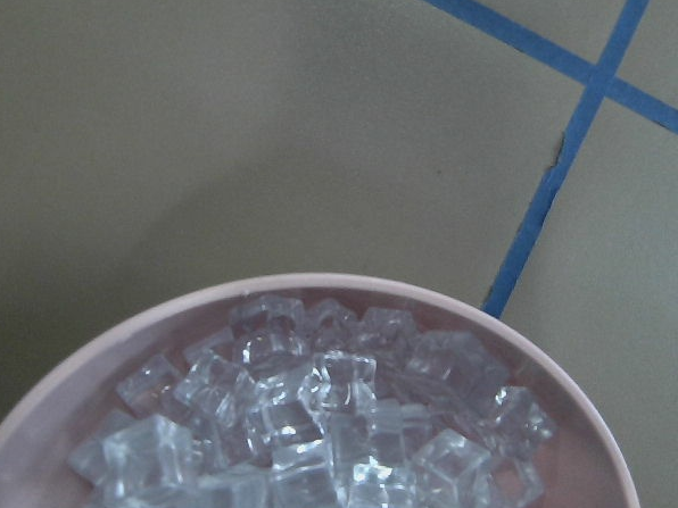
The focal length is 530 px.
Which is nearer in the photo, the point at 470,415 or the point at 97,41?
the point at 470,415

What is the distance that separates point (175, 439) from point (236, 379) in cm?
2.7

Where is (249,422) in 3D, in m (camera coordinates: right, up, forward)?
(-0.030, -0.057, 0.179)

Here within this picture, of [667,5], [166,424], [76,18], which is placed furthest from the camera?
[667,5]

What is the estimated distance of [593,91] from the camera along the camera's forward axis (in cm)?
24.0

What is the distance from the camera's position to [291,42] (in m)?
0.222

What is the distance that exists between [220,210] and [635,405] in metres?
0.221

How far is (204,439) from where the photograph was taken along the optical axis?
0.583 feet

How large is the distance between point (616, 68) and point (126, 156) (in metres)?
0.221

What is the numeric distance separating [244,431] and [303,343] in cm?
3.5

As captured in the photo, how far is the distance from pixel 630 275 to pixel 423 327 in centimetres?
13.0

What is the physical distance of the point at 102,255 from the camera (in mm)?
223

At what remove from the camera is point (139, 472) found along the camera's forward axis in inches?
6.46

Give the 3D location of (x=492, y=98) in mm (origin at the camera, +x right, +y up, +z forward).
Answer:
(68, 70, 235)

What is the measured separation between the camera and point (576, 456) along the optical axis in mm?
171

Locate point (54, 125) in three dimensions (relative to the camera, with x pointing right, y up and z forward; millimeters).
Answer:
(-118, 53, 215)

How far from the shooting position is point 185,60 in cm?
21.8

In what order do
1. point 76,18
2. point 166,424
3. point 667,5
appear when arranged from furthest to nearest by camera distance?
1. point 667,5
2. point 76,18
3. point 166,424

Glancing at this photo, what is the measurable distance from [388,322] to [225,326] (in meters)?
0.058

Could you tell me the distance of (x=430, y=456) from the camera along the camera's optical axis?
7.30 inches

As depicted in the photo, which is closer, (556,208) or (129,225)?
(129,225)

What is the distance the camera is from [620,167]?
0.808 feet
